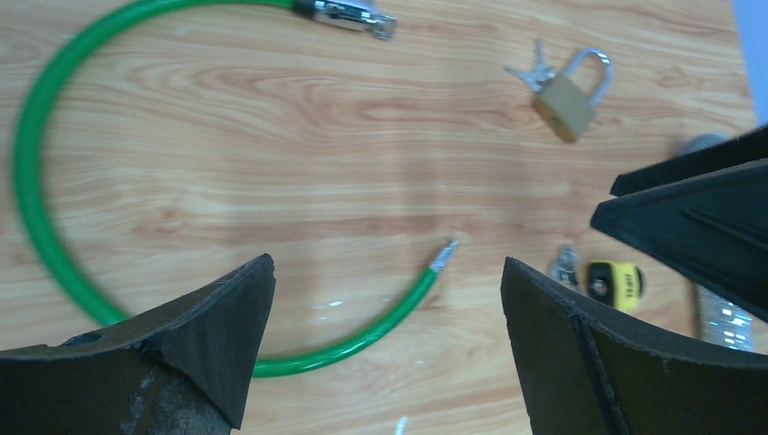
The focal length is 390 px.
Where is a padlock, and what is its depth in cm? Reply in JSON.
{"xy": [563, 104], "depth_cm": 37.0}
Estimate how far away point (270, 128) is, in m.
0.282
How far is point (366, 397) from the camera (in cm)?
27.7
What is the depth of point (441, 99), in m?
0.339
